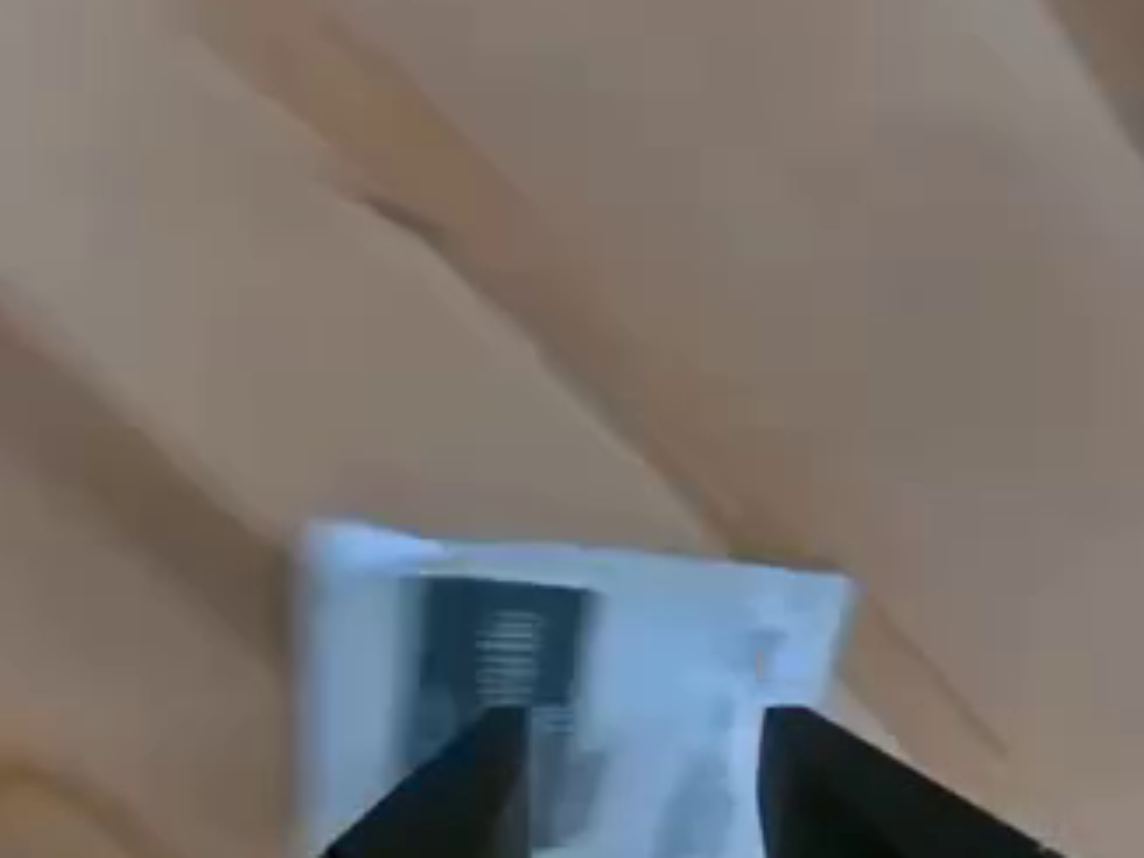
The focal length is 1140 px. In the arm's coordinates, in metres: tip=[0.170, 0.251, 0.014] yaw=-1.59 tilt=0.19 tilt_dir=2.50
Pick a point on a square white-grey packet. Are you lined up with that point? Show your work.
Square white-grey packet: at (645, 646)
Spot straight below the gripper: (670, 609)
Gap right in the picture ~ -0.002 m
Gap up in the picture ~ -0.005 m
Picture right, in the arm's axes = (cos(yaw), sin(yaw)) = (cos(-1.59), sin(-1.59)) = (-0.019, -1.000)
Picture up, in the arm's axes = (-sin(yaw), cos(yaw)) = (1.000, -0.019)
Move = gap right * picture right + gap up * picture up = -0.002 * (-0.019, -1.000) + (-0.005) * (1.000, -0.019) = (-0.005, 0.002) m
Goal = tip + move = (0.170, 0.251) + (-0.005, 0.002) = (0.165, 0.253) m
Distance to move = sqrt((-0.005)**2 + 0.002**2) = 0.005 m
Lined up (within 0.02 m)? 0.005 < 0.02, so yes
